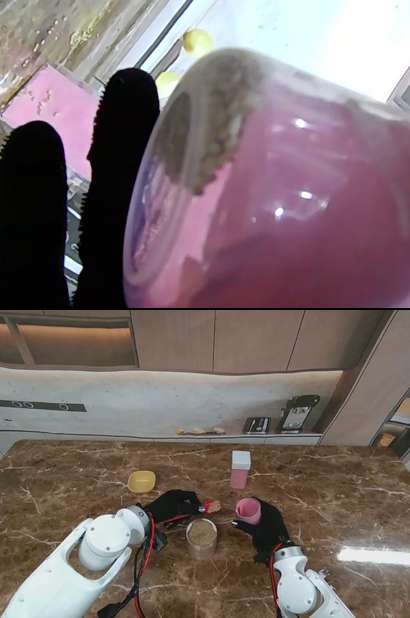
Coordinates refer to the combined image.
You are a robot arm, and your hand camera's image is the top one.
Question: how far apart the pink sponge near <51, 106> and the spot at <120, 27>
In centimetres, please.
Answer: 16 centimetres

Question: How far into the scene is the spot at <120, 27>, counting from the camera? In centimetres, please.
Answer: 39 centimetres

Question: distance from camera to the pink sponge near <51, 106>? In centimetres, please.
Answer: 26 centimetres

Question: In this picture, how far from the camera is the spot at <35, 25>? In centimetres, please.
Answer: 21 centimetres

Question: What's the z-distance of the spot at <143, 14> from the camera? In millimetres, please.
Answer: 444 millimetres

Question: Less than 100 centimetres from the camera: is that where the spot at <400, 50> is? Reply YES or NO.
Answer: YES

